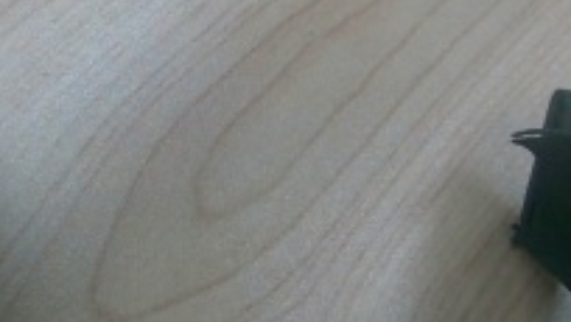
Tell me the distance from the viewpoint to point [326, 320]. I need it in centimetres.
9.4 centimeters
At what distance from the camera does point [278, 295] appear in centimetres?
9.4 centimeters
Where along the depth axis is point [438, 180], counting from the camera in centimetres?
10.4 centimeters
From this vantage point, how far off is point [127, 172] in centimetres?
9.6 centimeters
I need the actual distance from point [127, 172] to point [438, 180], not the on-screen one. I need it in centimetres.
5.0 centimeters
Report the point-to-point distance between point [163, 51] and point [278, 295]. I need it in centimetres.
4.5 centimeters
